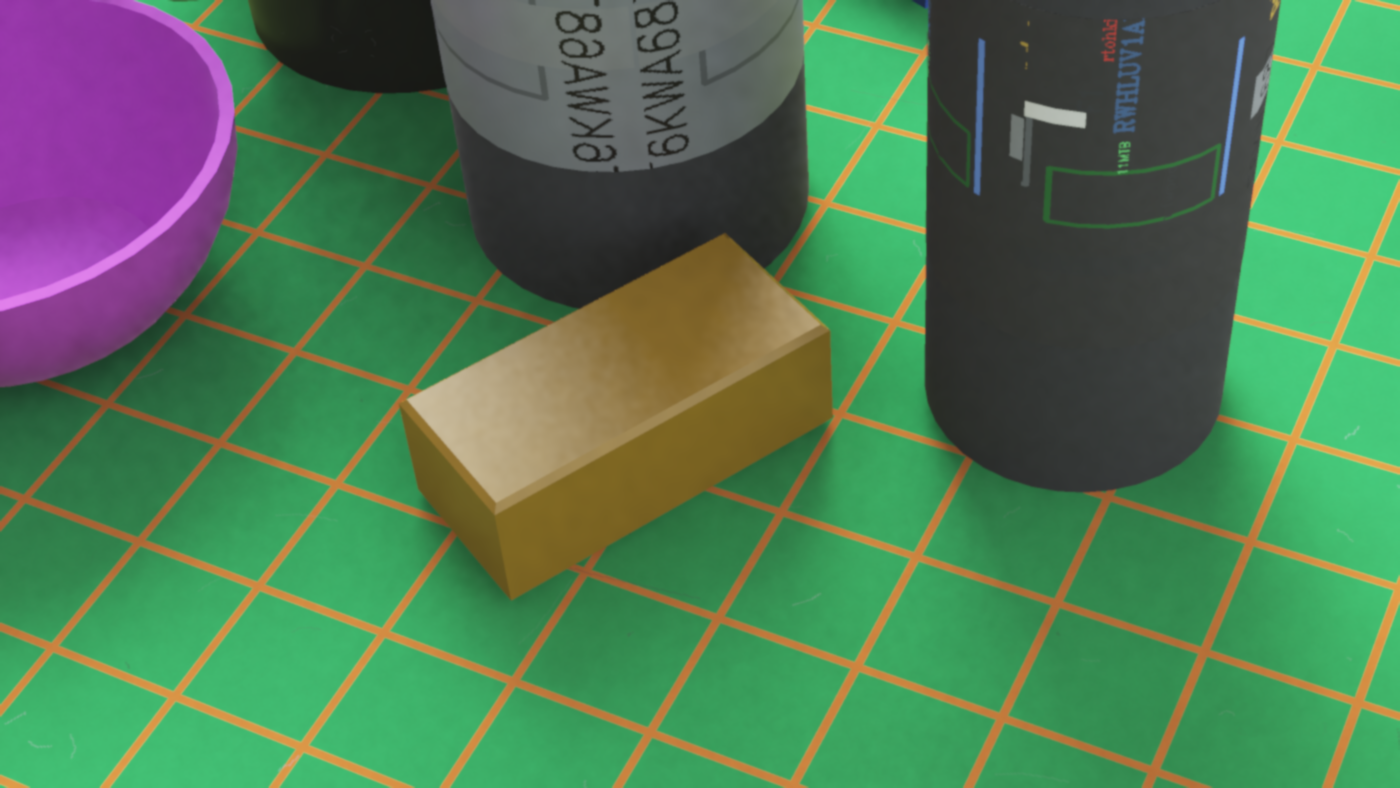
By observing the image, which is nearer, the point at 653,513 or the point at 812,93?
the point at 653,513

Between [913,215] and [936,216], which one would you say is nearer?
[936,216]

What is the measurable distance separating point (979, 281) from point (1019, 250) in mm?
15

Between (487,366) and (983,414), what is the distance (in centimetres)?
9.6

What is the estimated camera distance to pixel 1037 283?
1.374 feet

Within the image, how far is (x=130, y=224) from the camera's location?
521 millimetres

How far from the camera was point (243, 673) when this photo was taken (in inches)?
17.28

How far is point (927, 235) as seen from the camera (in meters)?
0.45

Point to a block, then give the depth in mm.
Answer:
(618,412), 441 mm

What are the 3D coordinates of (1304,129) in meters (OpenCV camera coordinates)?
(0.135, -0.059, 0.525)

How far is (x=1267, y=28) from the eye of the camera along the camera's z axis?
1.283ft

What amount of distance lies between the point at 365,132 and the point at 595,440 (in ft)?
0.46

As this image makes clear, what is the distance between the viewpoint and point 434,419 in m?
0.44

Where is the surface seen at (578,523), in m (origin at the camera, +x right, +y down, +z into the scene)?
(-0.023, 0.024, 0.443)

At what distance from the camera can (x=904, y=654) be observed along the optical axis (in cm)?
43.2

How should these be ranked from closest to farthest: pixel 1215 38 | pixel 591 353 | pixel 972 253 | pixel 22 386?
pixel 1215 38 < pixel 972 253 < pixel 591 353 < pixel 22 386

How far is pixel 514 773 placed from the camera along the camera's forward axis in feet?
1.38

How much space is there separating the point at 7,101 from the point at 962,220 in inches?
9.06
